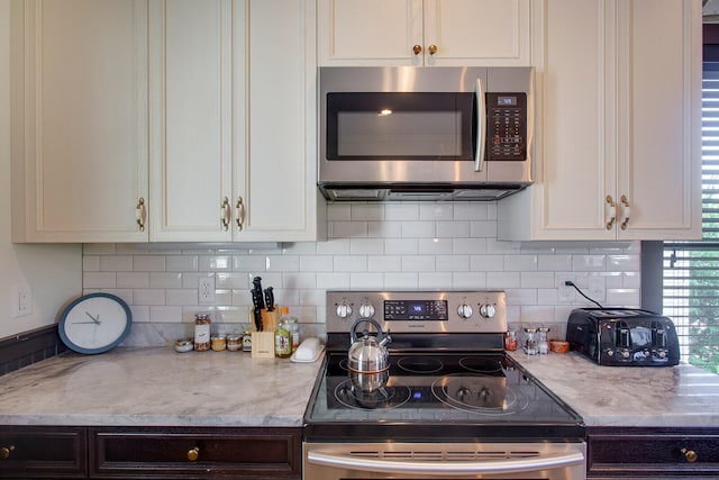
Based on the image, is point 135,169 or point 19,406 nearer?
point 19,406

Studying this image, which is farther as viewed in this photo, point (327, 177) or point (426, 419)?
point (327, 177)

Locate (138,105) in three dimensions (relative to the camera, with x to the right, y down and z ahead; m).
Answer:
(-0.85, -0.52, 1.44)

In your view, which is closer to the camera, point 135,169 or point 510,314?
point 135,169

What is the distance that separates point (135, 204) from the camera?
1.45 metres

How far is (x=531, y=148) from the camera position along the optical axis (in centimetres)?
138

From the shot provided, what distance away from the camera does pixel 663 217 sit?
1421mm

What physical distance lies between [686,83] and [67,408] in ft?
7.85

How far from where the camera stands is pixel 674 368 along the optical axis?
1.45m

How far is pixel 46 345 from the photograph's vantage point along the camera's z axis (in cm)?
155

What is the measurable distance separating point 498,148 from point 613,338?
88 cm

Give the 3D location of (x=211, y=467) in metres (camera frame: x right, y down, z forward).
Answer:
(-0.44, 0.67, 1.09)

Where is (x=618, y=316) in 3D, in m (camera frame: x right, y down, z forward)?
(1.05, 0.31, 1.50)

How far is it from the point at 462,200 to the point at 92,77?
1.62m

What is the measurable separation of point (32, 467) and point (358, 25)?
181 cm

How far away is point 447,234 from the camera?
1.77 m

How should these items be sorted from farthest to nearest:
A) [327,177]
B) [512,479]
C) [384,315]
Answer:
[384,315] → [327,177] → [512,479]

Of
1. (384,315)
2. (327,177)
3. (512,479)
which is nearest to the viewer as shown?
(512,479)

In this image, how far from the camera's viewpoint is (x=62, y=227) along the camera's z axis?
4.75 ft

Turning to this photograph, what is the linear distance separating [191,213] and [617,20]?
5.86 ft

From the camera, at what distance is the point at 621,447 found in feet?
3.54

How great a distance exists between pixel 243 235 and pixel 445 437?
982 millimetres

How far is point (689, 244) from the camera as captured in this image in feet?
5.92
